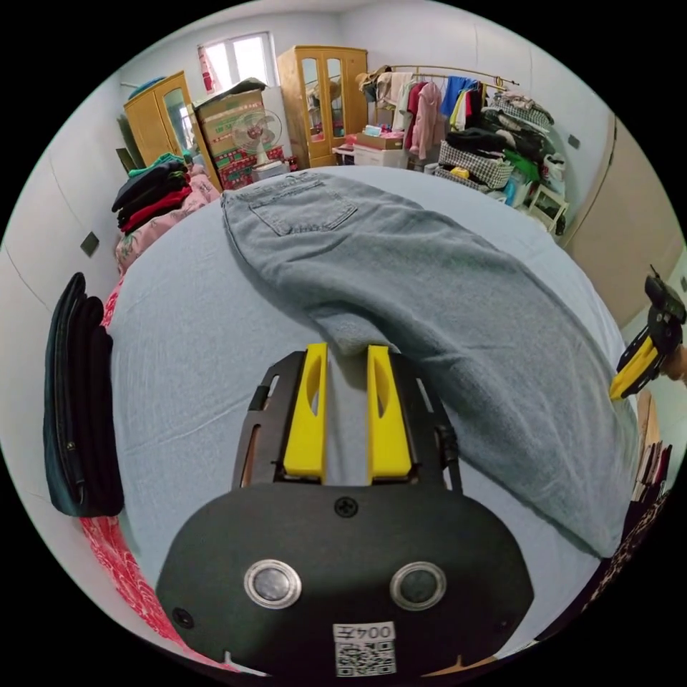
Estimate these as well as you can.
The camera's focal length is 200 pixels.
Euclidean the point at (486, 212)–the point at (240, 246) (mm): 553
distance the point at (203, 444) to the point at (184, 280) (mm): 274
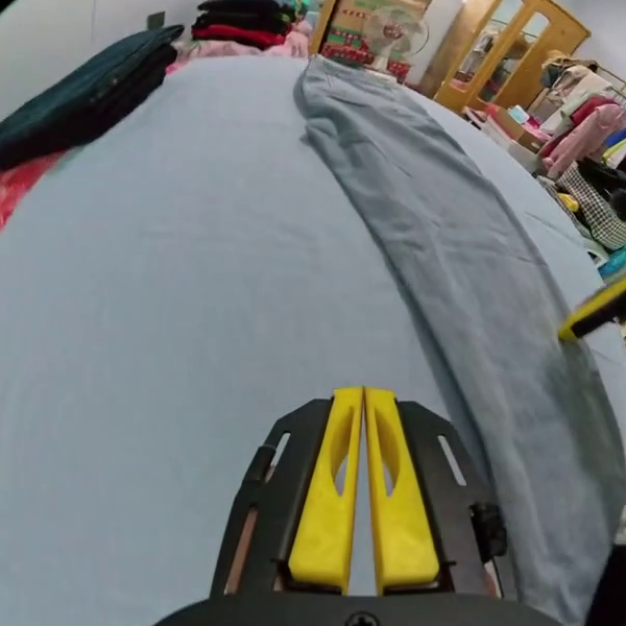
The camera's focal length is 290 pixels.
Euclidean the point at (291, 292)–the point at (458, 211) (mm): 264
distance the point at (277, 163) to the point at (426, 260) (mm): 201
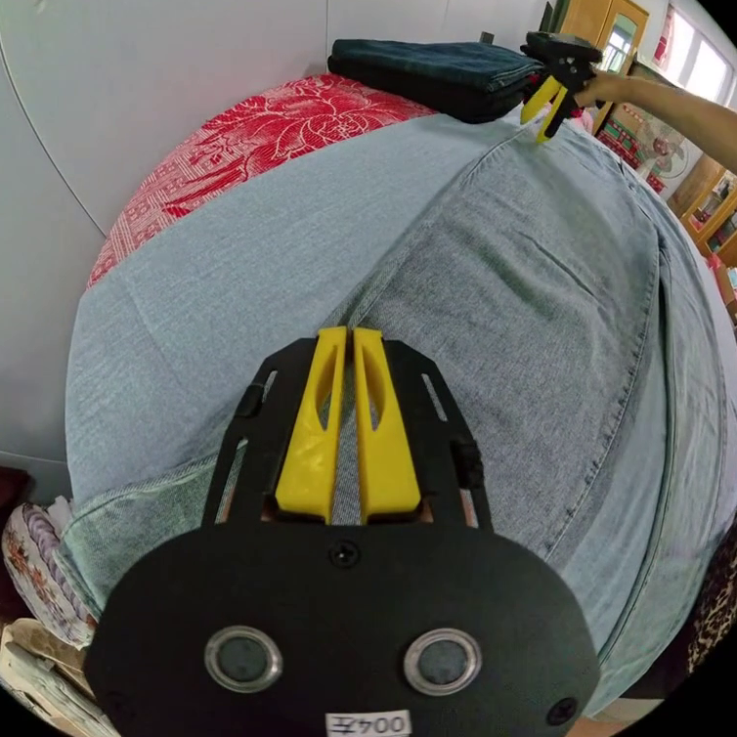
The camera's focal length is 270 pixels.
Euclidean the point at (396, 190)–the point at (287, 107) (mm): 289
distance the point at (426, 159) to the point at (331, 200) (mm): 149
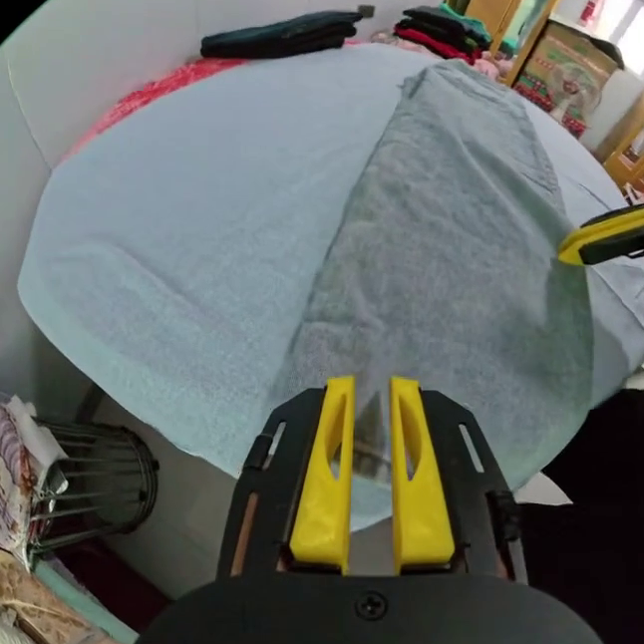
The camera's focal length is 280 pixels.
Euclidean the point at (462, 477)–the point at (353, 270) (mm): 183
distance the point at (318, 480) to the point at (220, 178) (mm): 340
